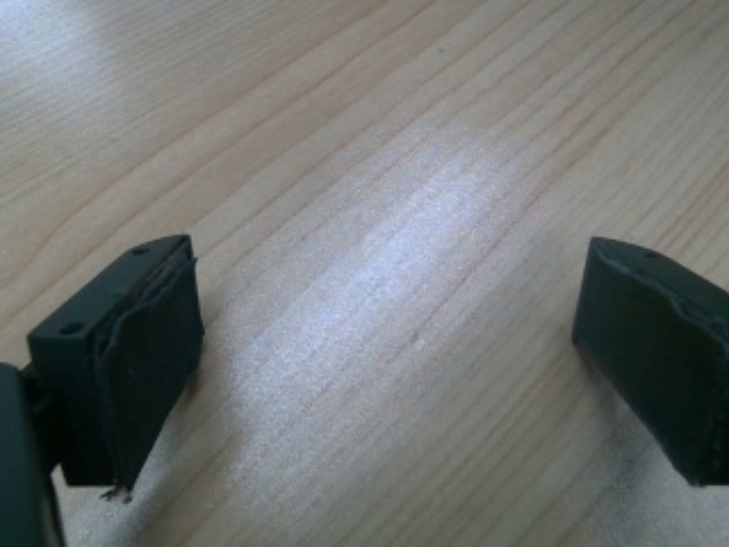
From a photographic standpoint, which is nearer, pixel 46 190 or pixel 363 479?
pixel 363 479

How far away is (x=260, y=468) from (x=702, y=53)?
6.23 inches

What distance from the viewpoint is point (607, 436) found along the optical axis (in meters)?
0.095

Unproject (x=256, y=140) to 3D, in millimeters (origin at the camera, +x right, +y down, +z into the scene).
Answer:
(-27, -33, 123)

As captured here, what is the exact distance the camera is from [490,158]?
12.2 centimetres

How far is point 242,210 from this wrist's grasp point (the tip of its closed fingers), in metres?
0.042

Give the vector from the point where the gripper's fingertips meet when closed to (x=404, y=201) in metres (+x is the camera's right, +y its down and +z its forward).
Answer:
(0.001, -0.023, 0.004)

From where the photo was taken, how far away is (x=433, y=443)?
0.094m

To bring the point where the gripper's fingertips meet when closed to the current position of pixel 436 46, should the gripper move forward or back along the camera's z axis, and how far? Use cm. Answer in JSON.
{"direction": "forward", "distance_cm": 2.5}

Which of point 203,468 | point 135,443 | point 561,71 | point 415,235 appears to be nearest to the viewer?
point 135,443

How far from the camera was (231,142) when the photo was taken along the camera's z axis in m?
0.122

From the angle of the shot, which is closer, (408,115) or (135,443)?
(135,443)

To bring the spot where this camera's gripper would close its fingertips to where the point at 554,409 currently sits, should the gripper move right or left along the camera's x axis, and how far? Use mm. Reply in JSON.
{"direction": "right", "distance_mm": 29}

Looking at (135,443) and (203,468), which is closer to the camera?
(135,443)

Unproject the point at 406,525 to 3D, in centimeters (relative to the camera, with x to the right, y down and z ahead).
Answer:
(0.7, 4.5, 8.8)

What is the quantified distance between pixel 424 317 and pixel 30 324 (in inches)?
3.26

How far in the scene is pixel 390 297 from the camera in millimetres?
106

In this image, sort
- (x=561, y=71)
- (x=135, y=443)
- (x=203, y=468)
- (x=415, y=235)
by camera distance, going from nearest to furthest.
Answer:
(x=135, y=443) → (x=203, y=468) → (x=415, y=235) → (x=561, y=71)

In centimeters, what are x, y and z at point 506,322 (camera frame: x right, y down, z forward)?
(3.0, 1.0, 10.5)

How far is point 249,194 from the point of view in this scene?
0.380 ft

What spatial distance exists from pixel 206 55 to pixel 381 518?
0.123 meters

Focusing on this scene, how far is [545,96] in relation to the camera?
13.1 cm

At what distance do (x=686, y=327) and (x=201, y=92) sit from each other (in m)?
0.121

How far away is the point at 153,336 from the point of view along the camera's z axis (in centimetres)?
6.5

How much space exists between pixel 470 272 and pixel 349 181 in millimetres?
36

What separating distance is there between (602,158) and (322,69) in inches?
3.00

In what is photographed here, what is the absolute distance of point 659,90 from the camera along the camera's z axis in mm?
133
